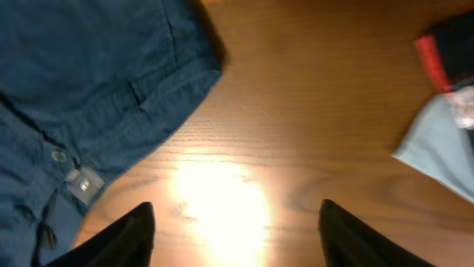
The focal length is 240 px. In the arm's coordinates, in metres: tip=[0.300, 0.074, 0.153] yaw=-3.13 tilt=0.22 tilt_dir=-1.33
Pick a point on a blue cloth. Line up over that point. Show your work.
Blue cloth: at (111, 70)
Going straight down, the gripper lands at: (243, 132)
Offset right in the picture ~ -0.138 m
Offset up in the picture ~ 0.065 m
Picture right, in the arm's axes = (cos(yaw), sin(yaw)) = (cos(-3.13), sin(-3.13)) = (-1.000, -0.012)
Picture up, in the arm's axes = (-sin(yaw), cos(yaw)) = (0.012, -1.000)
Move = offset right * picture right + offset up * picture up = -0.138 * (-1.000, -0.012) + 0.065 * (0.012, -1.000) = (0.139, -0.063) m
Goal = tip + move = (0.300, 0.074) + (0.139, -0.063) = (0.439, 0.011) m
Length of the move = sqrt(0.139**2 + (-0.063)**2) = 0.153 m
Lined up to begin with (within 0.02 m)? 0.153 >= 0.02, so no
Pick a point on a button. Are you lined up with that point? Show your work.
Button: at (58, 155)
Going straight down, the gripper lands at: (243, 132)
Offset right in the picture ~ -0.215 m
Offset up in the picture ~ -0.032 m
Picture right, in the arm's axes = (cos(yaw), sin(yaw)) = (cos(-3.13), sin(-3.13)) = (-1.000, -0.012)
Picture up, in the arm's axes = (-sin(yaw), cos(yaw)) = (0.012, -1.000)
Move = offset right * picture right + offset up * picture up = -0.215 * (-1.000, -0.012) + (-0.032) * (0.012, -1.000) = (0.215, 0.035) m
Goal = tip + move = (0.300, 0.074) + (0.215, 0.035) = (0.515, 0.109) m
Length of the move = sqrt(0.215**2 + 0.035**2) = 0.218 m
Lined up (within 0.02 m)? 0.218 >= 0.02, so no
